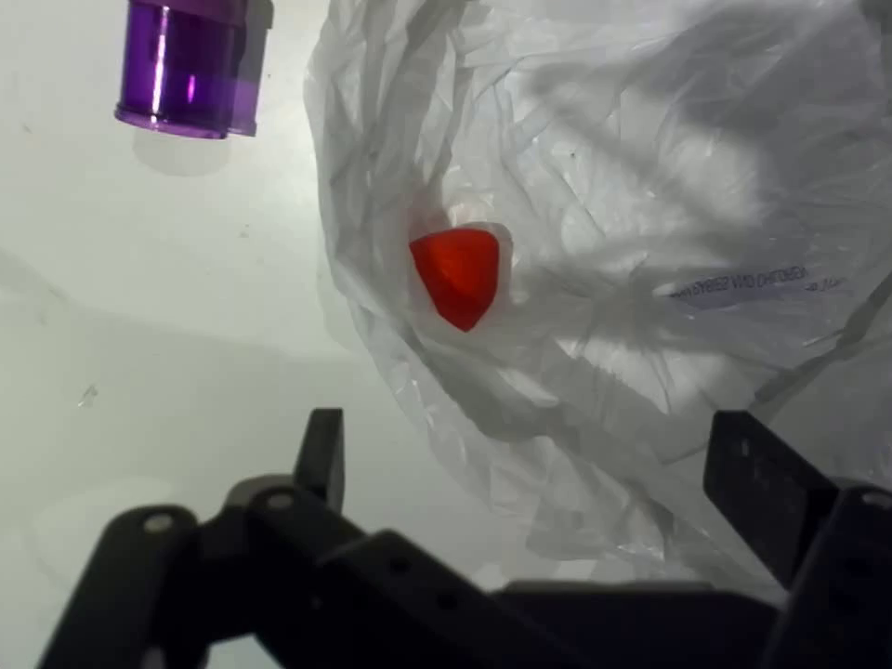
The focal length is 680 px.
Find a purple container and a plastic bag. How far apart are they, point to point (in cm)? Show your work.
Purple container: at (193, 38), depth ≈ 26.7 cm
Plastic bag: at (684, 145), depth ≈ 27.4 cm
Offset across the image ≈ 19.9 cm
Depth offset = 27.4 − 26.7 = 0.7 cm
Straight-line distance = √(offset across the image² + depth offset²) = √(19.9² + 0.7²) = 19.9 cm
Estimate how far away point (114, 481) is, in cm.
39.0
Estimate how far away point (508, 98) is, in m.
0.279
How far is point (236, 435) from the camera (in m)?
0.364
